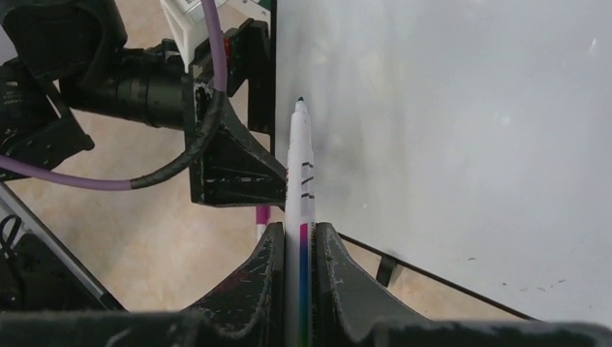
1. How far away does the point at (x=156, y=157) sit from the point where this was shot? Give it in centimeters.
approx. 52.4cm
2. distance camera the point at (x=551, y=207)
Give it in centimeters.
approx. 28.7cm
3. How far is the point at (x=5, y=92) from me, looking through this camera? Give it in centimeters.
approx. 29.4cm
4. What depth does the camera see the point at (x=351, y=163) at? Give it in centimeters.
approx. 38.6cm
5. Work out how far the point at (x=271, y=161) is from the camera's viewpoint. Give it in centimeters.
approx. 30.2cm
6. camera to the point at (x=128, y=240) distance pls
Give it in centimeters.
approx. 50.6cm
